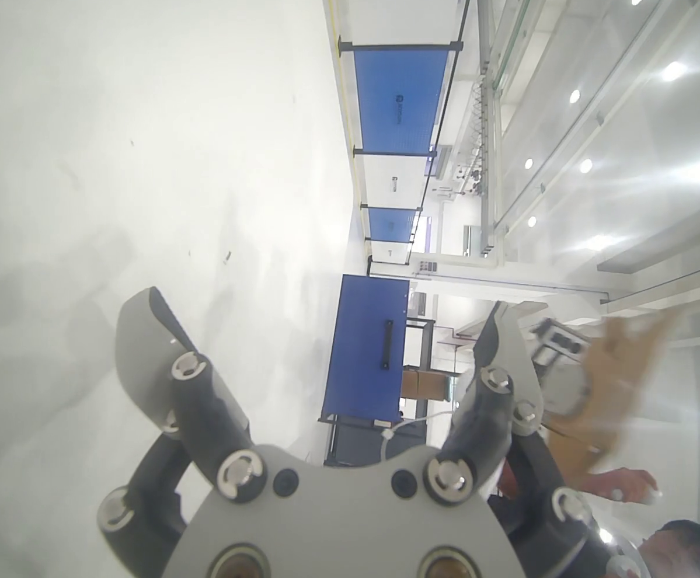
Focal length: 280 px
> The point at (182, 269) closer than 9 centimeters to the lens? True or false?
False.
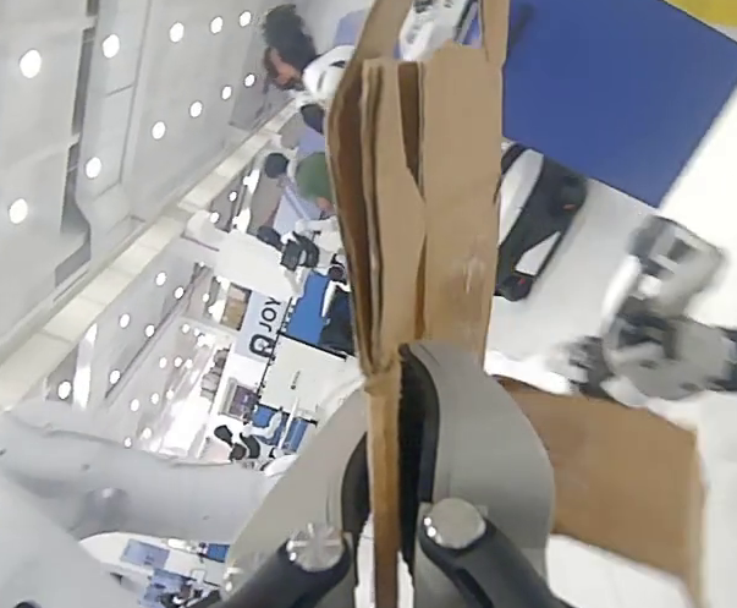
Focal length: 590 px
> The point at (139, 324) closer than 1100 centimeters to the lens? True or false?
True.
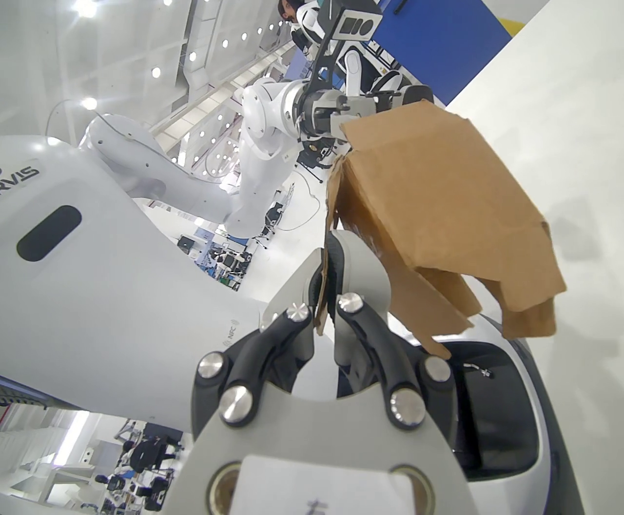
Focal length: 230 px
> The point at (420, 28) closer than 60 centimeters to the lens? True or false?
False.
